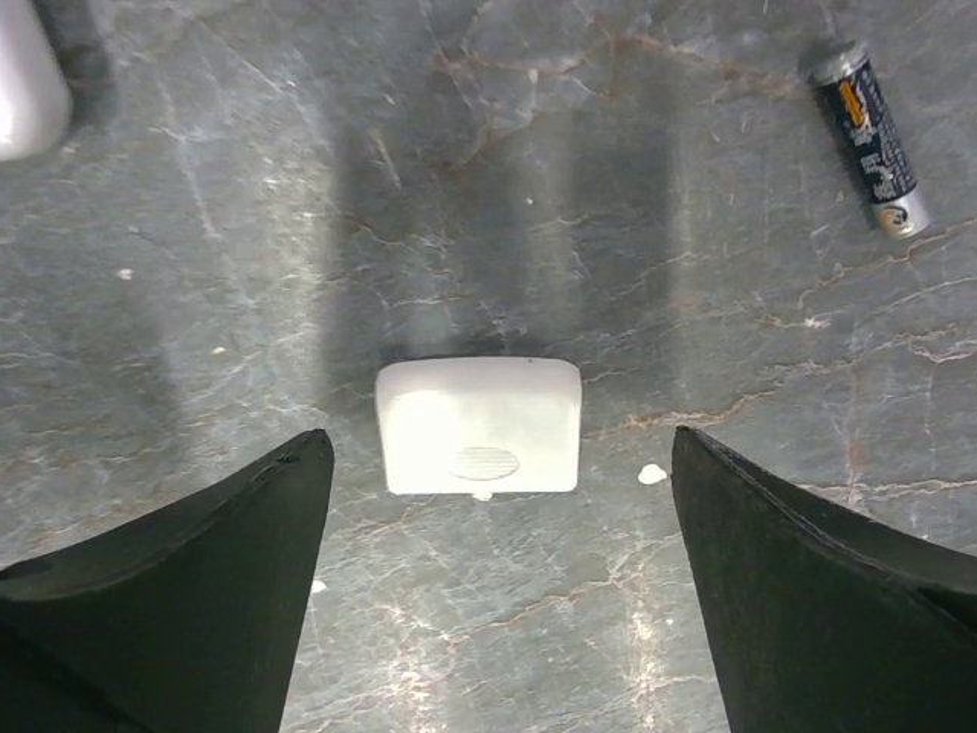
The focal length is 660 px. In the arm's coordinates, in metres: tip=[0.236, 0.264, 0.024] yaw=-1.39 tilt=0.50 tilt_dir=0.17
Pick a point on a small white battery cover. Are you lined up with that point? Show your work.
Small white battery cover: at (478, 425)
Going straight down, the gripper lands at: (500, 422)
Error right in the picture: about -0.005 m
Error up in the picture: about 0.000 m
Picture right, in the arm's axes = (cos(yaw), sin(yaw)) = (cos(-1.39), sin(-1.39)) = (0.180, -0.984)
Picture up, in the arm's axes = (-sin(yaw), cos(yaw)) = (0.984, 0.180)
Move = error right * picture right + error up * picture up = -0.005 * (0.180, -0.984) + 0.000 * (0.984, 0.180) = (-0.001, 0.005) m
Goal = tip + move = (0.236, 0.264) + (-0.001, 0.005) = (0.235, 0.269) m
Distance to move = sqrt((-0.001)^2 + 0.005^2) = 0.005 m
Lined up (within 0.02 m)? 0.005 < 0.02, so yes
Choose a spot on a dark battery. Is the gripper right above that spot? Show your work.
Dark battery: at (869, 136)
Going straight down, the gripper lands at: (500, 422)
Error right in the picture: about 0.075 m
Error up in the picture: about 0.066 m
Picture right, in the arm's axes = (cos(yaw), sin(yaw)) = (cos(-1.39), sin(-1.39)) = (0.180, -0.984)
Picture up, in the arm's axes = (-sin(yaw), cos(yaw)) = (0.984, 0.180)
Move = error right * picture right + error up * picture up = 0.075 * (0.180, -0.984) + 0.066 * (0.984, 0.180) = (0.078, -0.062) m
Goal = tip + move = (0.236, 0.264) + (0.078, -0.062) = (0.314, 0.202) m
Distance to move = sqrt(0.078^2 + (-0.062)^2) = 0.100 m
Lined up (within 0.02 m)? 0.100 >= 0.02, so no
